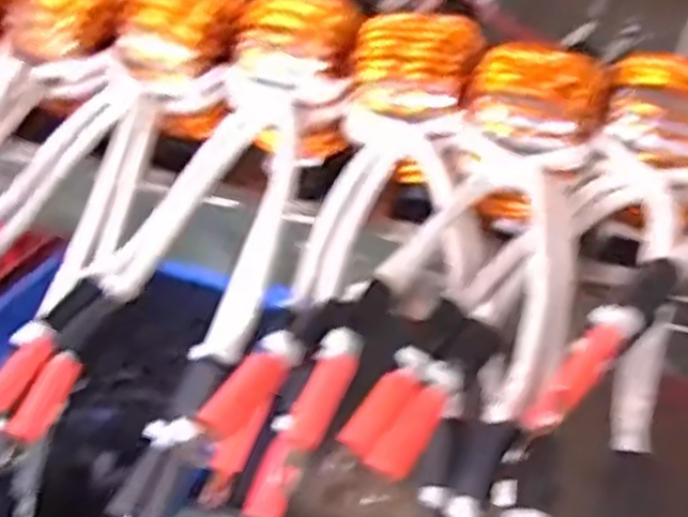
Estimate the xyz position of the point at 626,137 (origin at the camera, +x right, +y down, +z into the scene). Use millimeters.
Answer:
(141, -60, 388)

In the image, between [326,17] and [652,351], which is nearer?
[652,351]

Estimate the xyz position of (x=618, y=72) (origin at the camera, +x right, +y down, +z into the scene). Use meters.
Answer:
(0.139, -0.093, 0.397)

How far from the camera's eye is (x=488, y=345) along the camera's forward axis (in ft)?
1.028

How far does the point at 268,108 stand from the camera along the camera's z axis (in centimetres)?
42.9

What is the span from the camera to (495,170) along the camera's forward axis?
380 mm

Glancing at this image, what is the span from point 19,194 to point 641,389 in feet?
1.093

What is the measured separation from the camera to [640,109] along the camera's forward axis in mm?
389

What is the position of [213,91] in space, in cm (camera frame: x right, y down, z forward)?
(-7.1, -9.1, 46.4)

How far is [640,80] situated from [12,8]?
35.3 centimetres

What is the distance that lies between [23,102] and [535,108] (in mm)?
273

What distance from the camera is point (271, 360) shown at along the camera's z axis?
0.291m

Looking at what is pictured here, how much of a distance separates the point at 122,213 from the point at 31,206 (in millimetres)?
67

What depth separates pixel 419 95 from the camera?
440 millimetres

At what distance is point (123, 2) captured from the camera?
48.0 cm

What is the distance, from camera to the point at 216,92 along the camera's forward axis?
46.6cm

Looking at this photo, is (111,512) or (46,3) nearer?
(111,512)

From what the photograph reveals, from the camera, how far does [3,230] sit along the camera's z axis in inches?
17.51

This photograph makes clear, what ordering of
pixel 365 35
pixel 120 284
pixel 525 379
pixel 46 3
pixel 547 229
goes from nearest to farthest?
pixel 525 379 → pixel 547 229 → pixel 120 284 → pixel 365 35 → pixel 46 3

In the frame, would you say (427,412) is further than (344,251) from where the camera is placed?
No

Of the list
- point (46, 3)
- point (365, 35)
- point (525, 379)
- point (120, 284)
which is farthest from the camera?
point (46, 3)

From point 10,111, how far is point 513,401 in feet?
1.027

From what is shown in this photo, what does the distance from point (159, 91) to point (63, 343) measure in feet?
0.514
